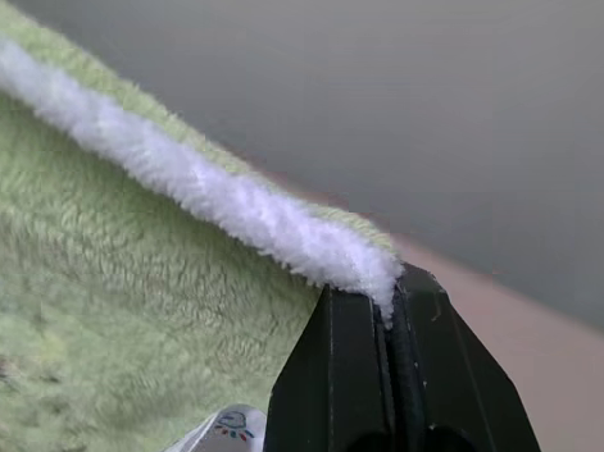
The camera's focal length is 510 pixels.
From the viewpoint of this photo, point (282, 251) is 0.082 meters away.
From the viewpoint of this photo, point (264, 205) is 0.081 meters away.
From the viewpoint of this photo, point (295, 215) is 0.083 meters away.
From the viewpoint of this photo, point (157, 265) is 0.098 meters away.
From the viewpoint of this photo, point (139, 234) is 0.097 meters away.
From the viewpoint of this photo, point (134, 410) is 0.113 meters away.
Point (263, 314) has a depth from the camera of 0.095 meters.
distance from point (134, 410) to point (139, 234) is roughly 0.044 meters
